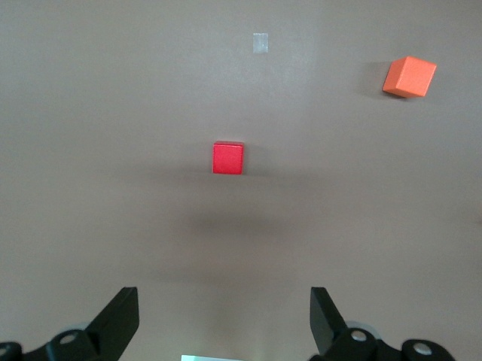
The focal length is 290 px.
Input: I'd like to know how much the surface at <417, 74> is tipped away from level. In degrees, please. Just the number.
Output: 1
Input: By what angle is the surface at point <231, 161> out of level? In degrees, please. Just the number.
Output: 1
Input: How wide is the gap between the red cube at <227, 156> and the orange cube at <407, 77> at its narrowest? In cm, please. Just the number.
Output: 24.5
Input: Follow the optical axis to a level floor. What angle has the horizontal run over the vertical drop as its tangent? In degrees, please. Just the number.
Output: 14
